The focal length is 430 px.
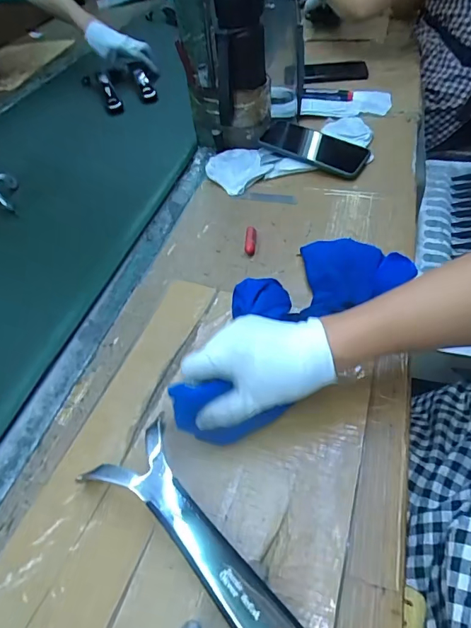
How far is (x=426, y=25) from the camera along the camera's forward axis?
934 mm

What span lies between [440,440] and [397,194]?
361 millimetres

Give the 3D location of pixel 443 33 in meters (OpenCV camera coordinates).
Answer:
(0.442, -0.595, 0.911)

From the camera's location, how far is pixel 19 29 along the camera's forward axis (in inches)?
55.94

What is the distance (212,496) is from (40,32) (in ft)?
5.286

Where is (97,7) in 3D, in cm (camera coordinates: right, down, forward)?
(-50.1, -111.7, 156.6)

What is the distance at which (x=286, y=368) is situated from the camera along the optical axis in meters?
0.339

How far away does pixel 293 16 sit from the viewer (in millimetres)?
669

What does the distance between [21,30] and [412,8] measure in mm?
1229

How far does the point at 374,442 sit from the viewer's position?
0.365 m

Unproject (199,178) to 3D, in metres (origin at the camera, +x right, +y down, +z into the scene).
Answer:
(-0.056, -0.211, 0.668)

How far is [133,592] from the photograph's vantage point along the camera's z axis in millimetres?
305

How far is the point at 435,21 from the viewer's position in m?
0.917

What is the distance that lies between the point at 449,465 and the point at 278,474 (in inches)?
5.97

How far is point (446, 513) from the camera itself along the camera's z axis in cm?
34.0

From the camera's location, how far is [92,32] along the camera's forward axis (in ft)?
3.124

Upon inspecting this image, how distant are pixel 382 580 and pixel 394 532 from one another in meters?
0.035

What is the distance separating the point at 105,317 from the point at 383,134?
55.2 centimetres

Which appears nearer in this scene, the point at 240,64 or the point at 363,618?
the point at 363,618

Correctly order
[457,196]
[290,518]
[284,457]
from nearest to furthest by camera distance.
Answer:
[290,518]
[284,457]
[457,196]

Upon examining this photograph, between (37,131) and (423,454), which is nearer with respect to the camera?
(423,454)

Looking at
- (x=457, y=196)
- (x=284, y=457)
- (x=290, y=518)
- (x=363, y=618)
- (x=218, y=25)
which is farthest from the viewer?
(x=457, y=196)
